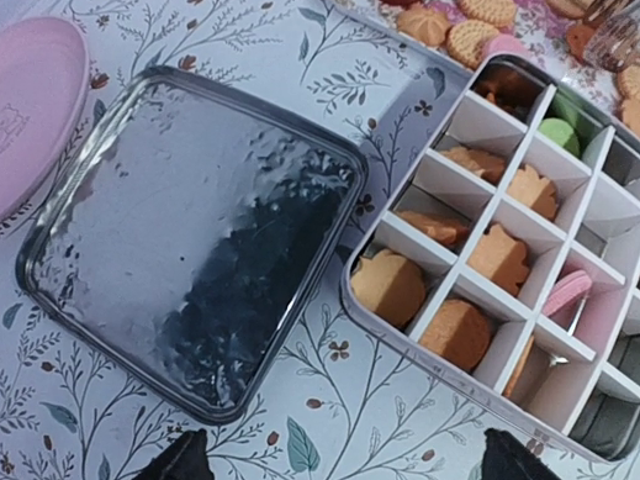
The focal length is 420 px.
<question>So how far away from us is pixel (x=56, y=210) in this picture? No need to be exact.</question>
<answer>About 0.25 meters</answer>
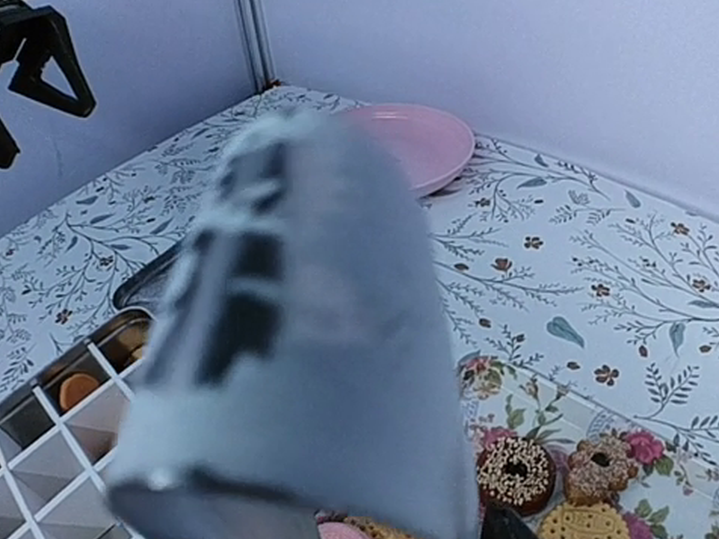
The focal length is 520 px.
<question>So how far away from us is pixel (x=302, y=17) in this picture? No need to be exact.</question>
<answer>About 0.68 meters</answer>
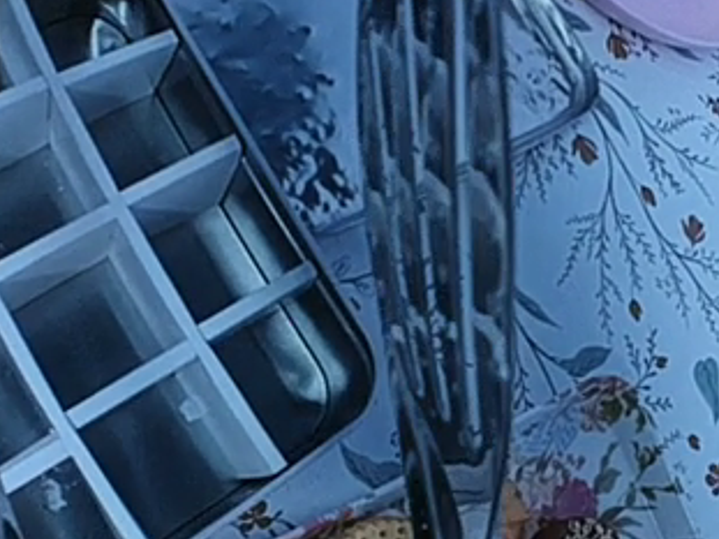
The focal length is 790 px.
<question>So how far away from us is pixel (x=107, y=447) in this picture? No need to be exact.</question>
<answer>About 0.21 meters</answer>
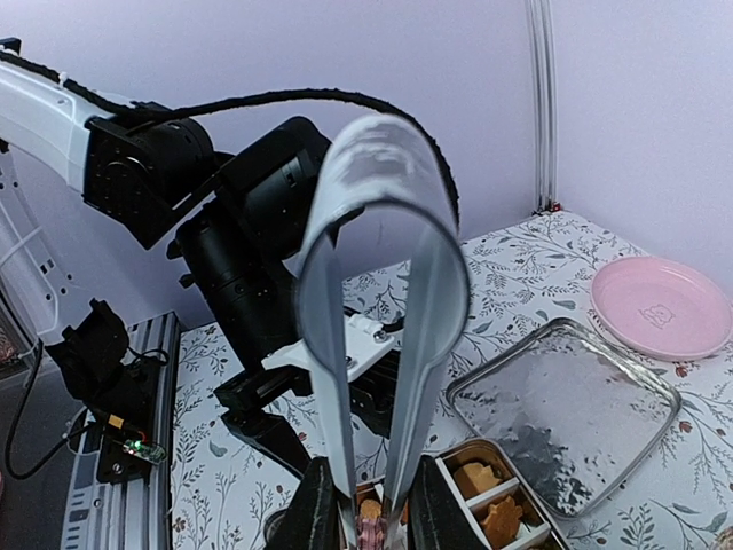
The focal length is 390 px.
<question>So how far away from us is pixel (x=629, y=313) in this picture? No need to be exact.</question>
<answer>About 0.40 meters</answer>
